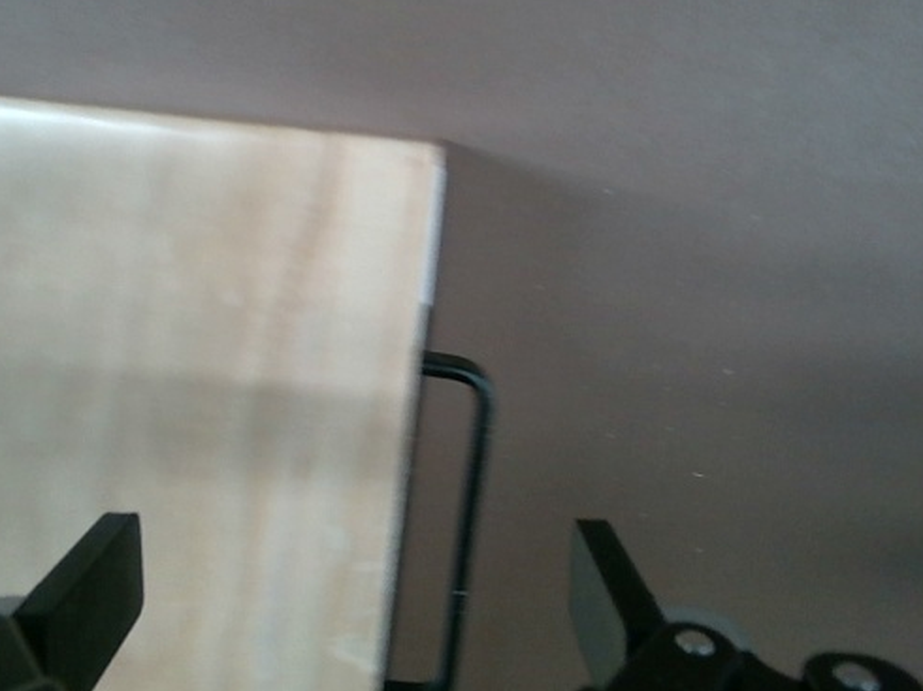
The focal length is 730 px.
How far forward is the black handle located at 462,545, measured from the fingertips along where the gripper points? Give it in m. Estimated 0.306 m.
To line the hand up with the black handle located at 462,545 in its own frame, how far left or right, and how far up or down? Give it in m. To line the gripper up with the black handle located at 462,545 in its own frame, it should move 0.049 m to the right and 0.137 m down.
